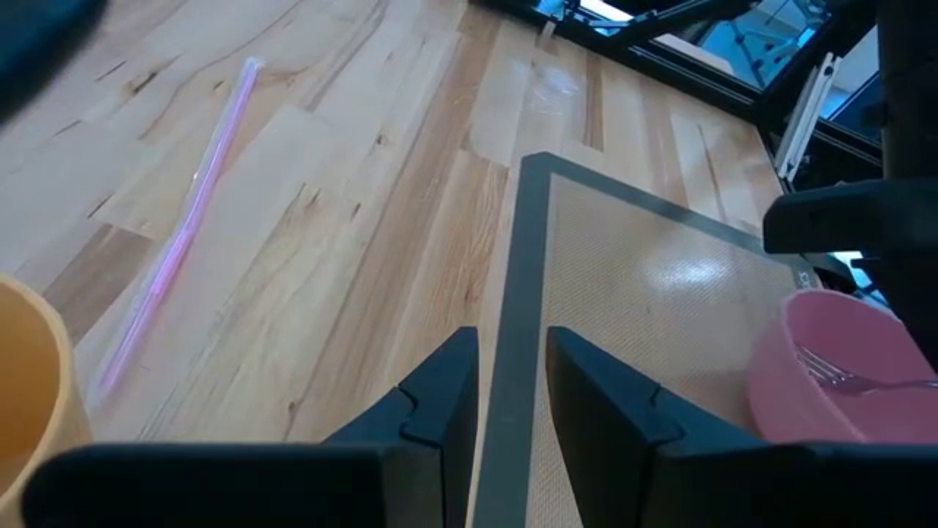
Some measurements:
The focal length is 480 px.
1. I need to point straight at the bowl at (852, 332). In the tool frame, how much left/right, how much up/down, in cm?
Right 27.0 cm, then down 10.7 cm.
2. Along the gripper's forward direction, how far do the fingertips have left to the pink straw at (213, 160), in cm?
20.5 cm.
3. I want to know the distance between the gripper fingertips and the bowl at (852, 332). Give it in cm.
36.1 cm.
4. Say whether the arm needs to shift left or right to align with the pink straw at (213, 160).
Left.
